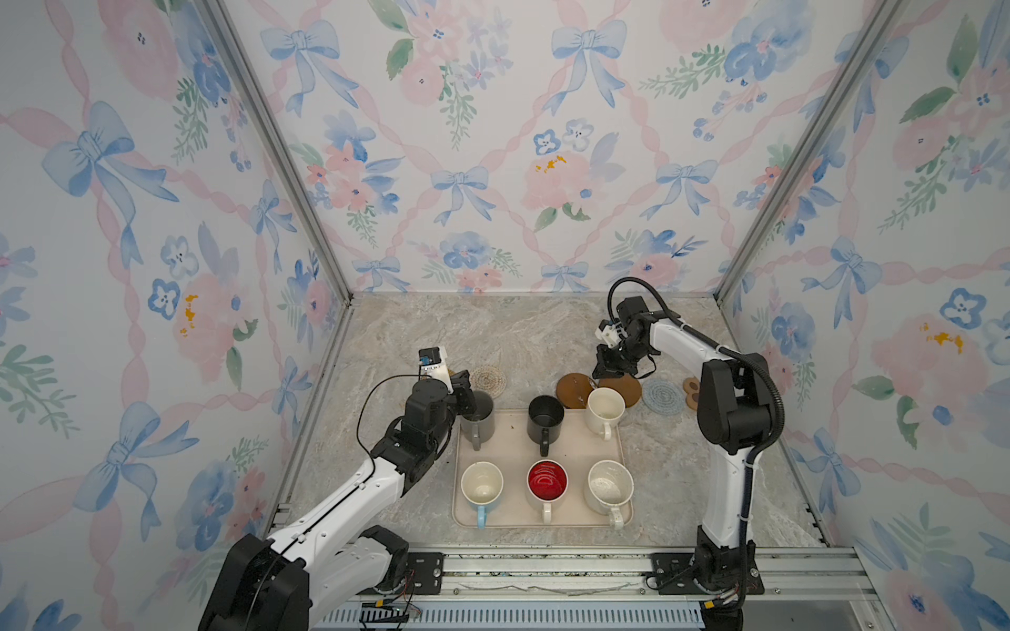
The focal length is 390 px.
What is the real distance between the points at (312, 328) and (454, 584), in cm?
74.2
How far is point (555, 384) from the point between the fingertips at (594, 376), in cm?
10.2
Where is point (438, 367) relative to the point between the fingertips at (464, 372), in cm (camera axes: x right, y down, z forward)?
-3.6, -2.0, -10.8
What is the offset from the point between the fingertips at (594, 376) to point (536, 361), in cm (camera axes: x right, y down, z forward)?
-14.4, -3.3, 7.3
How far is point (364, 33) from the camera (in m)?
0.752
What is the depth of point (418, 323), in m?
1.163
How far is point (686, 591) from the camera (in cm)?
73.4
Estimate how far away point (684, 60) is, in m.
0.787
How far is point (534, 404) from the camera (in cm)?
88.4
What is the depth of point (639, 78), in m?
0.812
